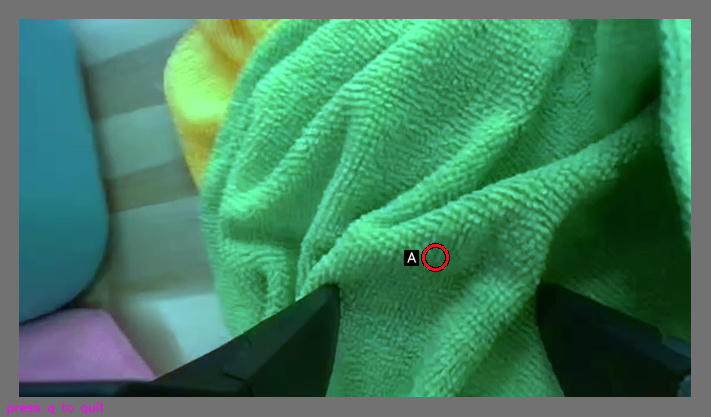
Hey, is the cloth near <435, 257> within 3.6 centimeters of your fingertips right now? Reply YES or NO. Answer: YES.
